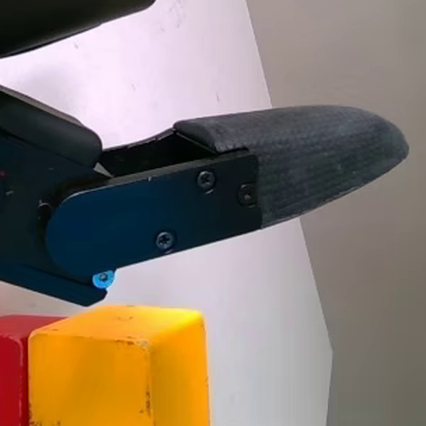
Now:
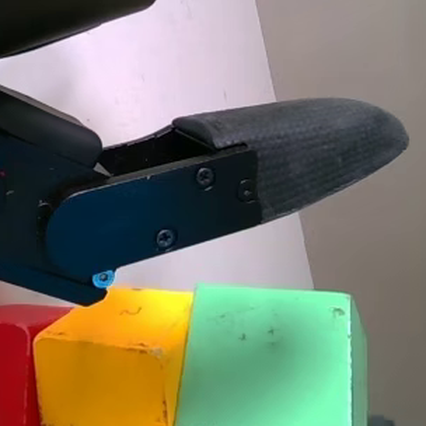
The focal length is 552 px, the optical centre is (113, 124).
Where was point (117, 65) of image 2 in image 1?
[107, 76]
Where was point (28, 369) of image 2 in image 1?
[22, 378]
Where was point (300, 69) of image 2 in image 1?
[294, 68]
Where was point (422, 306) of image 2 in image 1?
[425, 298]
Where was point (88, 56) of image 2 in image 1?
[78, 70]
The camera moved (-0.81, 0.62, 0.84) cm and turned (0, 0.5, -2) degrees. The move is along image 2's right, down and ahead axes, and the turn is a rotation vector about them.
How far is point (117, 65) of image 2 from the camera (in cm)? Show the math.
In image 1: (107, 76)
Lens distortion: small
With the camera's turn undone = (107, 76) rotated by (0, -0.5, 2) degrees = (104, 76)
Shift in x = 104 − 117 = -13 px
Pixels from centre = 104 − 113 = -9 px
Depth = (focal length × move right − pixels from centre × move ahead) / shift = (552 × (-0.81) − (-9) × 0.84) / (-13) = (-447.12 − (-7.56)) / (-13) = -439.56 / (-13) = 33.8 cm
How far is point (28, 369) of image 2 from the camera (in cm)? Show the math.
In image 1: (22, 378)
Lens distortion: small
With the camera's turn undone = (22, 378) rotated by (0, -0.5, 2) degrees = (8, 375)
Shift in x = 8 − 28 = -20 px
Pixels from centre = 8 − 113 = -105 px
Depth = (focal length × move right − pixels from centre × move ahead) / shift = (552 × (-0.81) − (-105) × 0.84) / (-20) = (-447.12 − (-88.2)) / (-20) = -358.92 / (-20) = 17.9 cm
